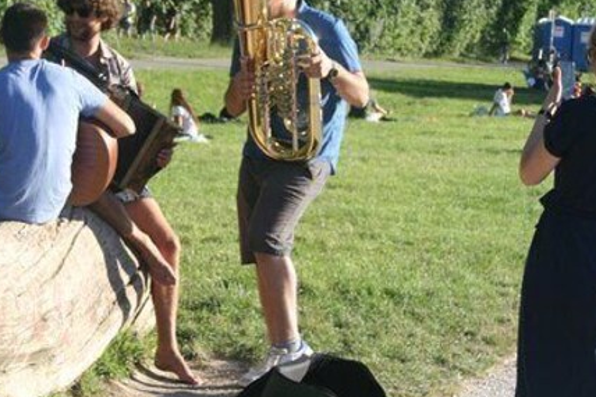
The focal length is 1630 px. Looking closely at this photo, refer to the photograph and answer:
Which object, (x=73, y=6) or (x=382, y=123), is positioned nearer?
(x=73, y=6)

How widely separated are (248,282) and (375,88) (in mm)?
25638

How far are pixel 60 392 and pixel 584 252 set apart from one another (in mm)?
2980

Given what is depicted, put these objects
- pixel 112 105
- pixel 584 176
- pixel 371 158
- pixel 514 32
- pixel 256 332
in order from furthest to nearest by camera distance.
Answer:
pixel 514 32 > pixel 371 158 > pixel 256 332 > pixel 112 105 > pixel 584 176

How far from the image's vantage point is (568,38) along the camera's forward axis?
49626 mm

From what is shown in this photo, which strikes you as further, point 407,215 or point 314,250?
point 407,215

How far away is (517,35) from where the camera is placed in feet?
191

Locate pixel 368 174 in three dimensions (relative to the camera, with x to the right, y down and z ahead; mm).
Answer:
(764, -258, 17790)

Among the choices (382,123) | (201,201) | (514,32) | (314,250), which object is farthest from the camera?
(514,32)

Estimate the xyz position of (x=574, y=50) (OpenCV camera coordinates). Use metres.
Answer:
(8.05, -4.30, 47.76)

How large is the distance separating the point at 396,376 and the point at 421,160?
464 inches

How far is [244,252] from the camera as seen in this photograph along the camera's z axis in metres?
8.09

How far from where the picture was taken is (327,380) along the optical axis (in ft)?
25.0

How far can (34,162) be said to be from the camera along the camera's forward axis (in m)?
7.19

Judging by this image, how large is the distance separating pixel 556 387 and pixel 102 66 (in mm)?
3395

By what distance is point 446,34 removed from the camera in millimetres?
54213

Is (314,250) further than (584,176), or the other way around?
(314,250)

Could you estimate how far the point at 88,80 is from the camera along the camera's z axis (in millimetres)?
7667

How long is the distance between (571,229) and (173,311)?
326cm

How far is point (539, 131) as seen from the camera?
5.56m

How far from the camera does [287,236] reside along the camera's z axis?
7906mm

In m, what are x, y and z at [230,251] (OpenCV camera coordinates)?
(-0.46, 0.36, 11.17)

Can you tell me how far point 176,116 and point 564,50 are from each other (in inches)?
1567
